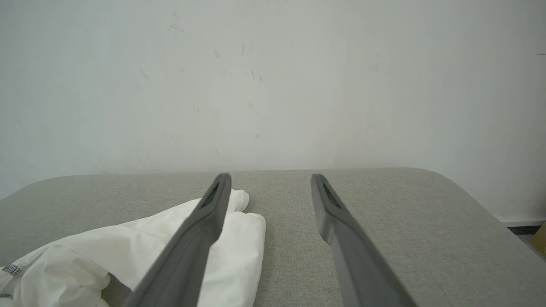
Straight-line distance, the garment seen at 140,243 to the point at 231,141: 38.6cm.
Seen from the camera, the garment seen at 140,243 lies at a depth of 25.2cm.
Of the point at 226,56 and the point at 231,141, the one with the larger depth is the point at 231,141.
